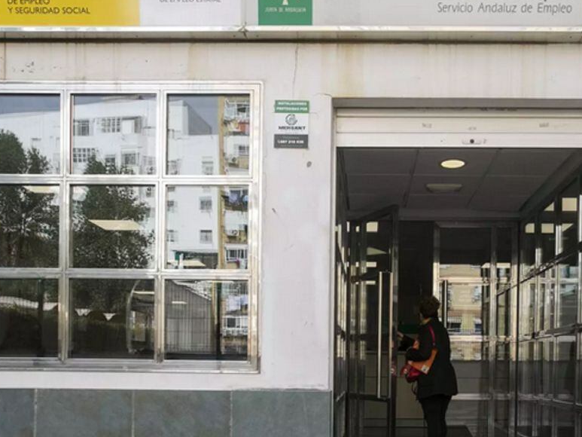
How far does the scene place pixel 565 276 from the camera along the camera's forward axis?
8918 millimetres

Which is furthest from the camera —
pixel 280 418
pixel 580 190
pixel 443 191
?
pixel 443 191

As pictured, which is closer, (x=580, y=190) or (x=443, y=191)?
(x=580, y=190)

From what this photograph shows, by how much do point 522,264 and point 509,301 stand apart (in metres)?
0.88

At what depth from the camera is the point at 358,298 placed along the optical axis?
9950 millimetres

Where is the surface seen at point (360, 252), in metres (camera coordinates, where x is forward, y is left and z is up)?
(10.22, -0.76, -0.38)

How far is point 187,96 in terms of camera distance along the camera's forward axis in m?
7.46

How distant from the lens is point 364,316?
10033 mm

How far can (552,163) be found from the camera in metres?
8.79

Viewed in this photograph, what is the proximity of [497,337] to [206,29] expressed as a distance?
707 cm

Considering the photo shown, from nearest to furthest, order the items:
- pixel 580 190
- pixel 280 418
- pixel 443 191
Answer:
pixel 280 418, pixel 580 190, pixel 443 191

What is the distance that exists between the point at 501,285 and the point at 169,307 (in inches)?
253

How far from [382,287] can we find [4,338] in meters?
4.08

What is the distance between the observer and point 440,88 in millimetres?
7288

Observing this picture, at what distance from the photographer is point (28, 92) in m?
7.50

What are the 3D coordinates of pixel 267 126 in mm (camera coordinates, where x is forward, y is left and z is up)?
(7323, 183, 718)

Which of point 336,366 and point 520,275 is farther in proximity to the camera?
point 520,275

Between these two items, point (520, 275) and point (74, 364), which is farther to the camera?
point (520, 275)

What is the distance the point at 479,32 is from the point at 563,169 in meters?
2.41

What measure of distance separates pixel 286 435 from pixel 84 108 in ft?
10.0

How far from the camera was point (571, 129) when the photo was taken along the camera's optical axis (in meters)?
7.53

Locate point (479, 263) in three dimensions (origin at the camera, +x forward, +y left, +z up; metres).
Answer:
(12.87, -2.61, -0.62)

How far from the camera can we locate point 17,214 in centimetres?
754
